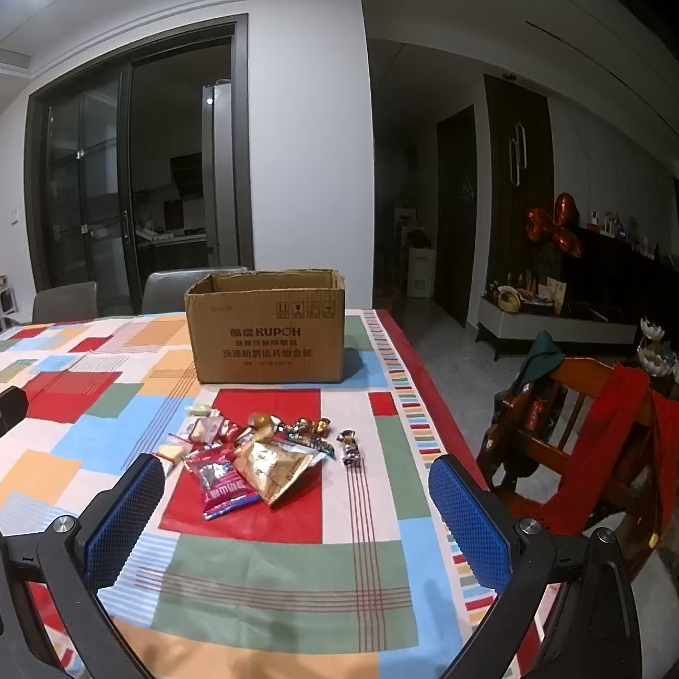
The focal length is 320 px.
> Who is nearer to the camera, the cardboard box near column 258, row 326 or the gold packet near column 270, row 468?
The gold packet is closer to the camera.
